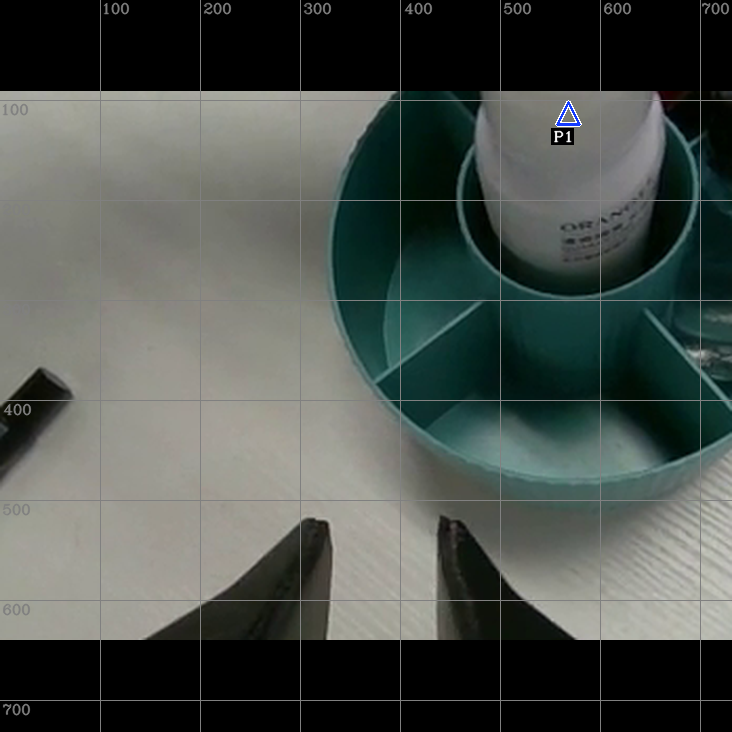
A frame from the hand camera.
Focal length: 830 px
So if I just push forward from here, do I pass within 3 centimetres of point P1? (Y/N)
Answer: N.
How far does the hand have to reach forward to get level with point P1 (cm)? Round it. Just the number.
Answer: 7
